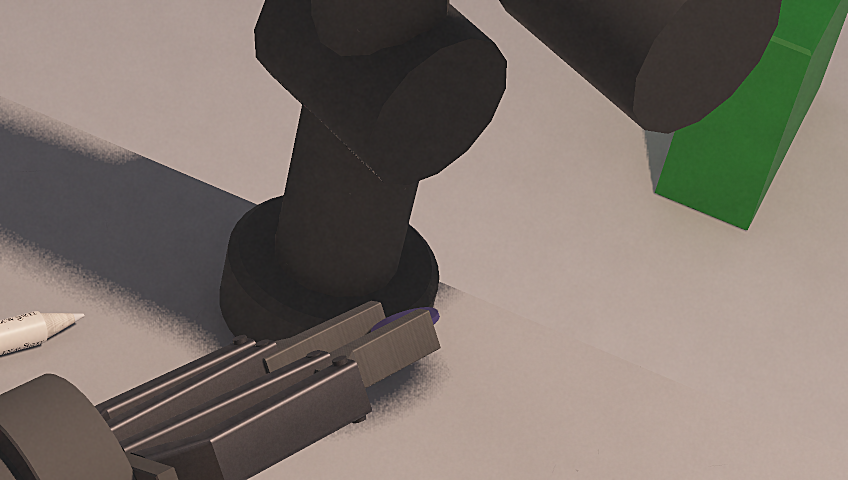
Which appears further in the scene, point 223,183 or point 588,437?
point 223,183

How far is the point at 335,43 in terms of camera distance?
93.7 centimetres

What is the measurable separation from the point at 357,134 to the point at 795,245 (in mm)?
1748

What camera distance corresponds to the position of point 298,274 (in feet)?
3.34

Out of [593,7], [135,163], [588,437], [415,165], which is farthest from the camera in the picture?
[135,163]

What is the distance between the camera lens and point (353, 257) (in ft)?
3.30

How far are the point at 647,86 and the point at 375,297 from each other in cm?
22.9

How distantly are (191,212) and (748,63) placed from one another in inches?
12.69

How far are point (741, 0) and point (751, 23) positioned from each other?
1.7 centimetres

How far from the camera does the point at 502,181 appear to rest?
2.62m

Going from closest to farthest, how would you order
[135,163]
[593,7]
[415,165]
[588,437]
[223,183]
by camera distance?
[593,7] < [415,165] < [588,437] < [135,163] < [223,183]

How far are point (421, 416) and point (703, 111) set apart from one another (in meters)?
0.22

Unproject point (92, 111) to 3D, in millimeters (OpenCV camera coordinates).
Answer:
(-350, -136, 2575)

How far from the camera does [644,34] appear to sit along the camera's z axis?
0.82 metres

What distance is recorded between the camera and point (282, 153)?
258.3cm

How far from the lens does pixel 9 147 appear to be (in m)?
1.10

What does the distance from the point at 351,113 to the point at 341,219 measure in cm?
6.8

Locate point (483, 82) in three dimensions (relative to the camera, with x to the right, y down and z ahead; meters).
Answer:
(0.023, -0.062, 0.959)

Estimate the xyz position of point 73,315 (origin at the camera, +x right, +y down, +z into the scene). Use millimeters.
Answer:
(-146, 32, 1017)

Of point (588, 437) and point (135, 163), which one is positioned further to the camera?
point (135, 163)

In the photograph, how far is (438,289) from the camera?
1.09 m

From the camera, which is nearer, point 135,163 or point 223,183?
point 135,163

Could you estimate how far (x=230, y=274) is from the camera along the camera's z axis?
40.40 inches
